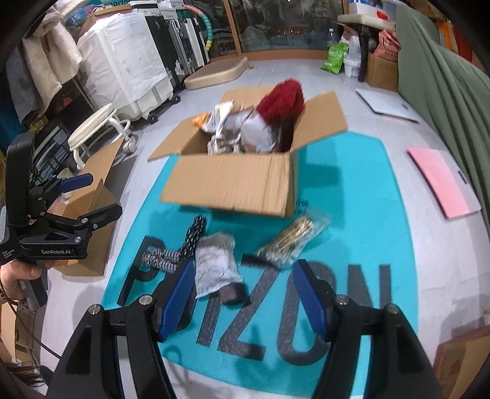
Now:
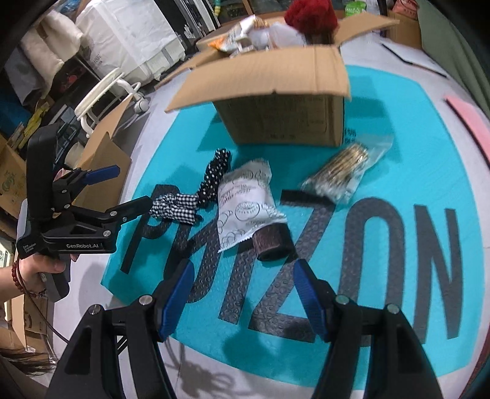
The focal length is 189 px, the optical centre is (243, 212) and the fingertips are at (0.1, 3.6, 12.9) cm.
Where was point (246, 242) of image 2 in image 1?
[214, 293]
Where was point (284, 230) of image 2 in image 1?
[240, 287]
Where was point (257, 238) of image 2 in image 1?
[222, 291]
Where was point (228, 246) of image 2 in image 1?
[202, 294]
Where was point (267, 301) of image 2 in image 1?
[230, 332]
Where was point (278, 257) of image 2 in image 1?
[237, 303]
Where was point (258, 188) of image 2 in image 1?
[224, 256]
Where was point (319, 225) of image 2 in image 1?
[267, 282]
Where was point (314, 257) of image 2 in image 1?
[263, 304]
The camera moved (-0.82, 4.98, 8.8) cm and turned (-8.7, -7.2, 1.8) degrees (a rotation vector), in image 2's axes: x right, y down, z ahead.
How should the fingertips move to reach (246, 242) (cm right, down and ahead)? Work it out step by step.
Match in image 1: (214, 293)
Lens distortion: too large to triangulate
Depth by eye: about 22.1 cm
Right of the camera = (x - centre x) * depth / focal length = (246 - 243) * 22.1 / 189 = 0.4 cm
Down from the camera = (y - centre y) * depth / focal length = (242 - 212) * 22.1 / 189 = 3.5 cm
From the fingertips = (right, down, depth) - fingertips = (0.4, 3.5, 22.1) - (0.1, 3.6, 12.9) = (0.3, -0.1, 9.2) cm
Would closing now pinch that exact spot? no
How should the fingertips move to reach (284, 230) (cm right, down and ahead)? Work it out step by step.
Match in image 1: (240, 287)
Lens distortion: too large to triangulate
Depth by eye: about 17.9 cm
Right of the camera: about 4.0 cm
Down from the camera: about 1.8 cm
From the fingertips = (right, down, depth) - fingertips = (4.0, 1.8, 17.9) - (0.1, 3.6, 12.9) = (3.9, -1.8, 5.0) cm
Would closing now pinch that exact spot? no
